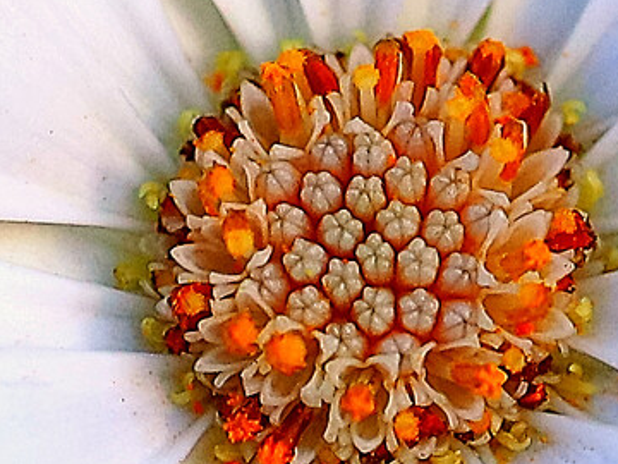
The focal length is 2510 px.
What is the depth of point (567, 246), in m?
0.06
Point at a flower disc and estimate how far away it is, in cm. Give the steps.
Position in the image: (371, 256)
Edges: (220, 457), (526, 52)
Size in the image = sqrt((526 - 220)^2 + (457 - 52)^2) = 508 px
Physical size ≈ 1.3 cm
Depth = focal length * physical size / size in the image = 2510 * 1.3 / 508 = 6.4 cm
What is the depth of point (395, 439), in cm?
6.2
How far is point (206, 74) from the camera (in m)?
0.07
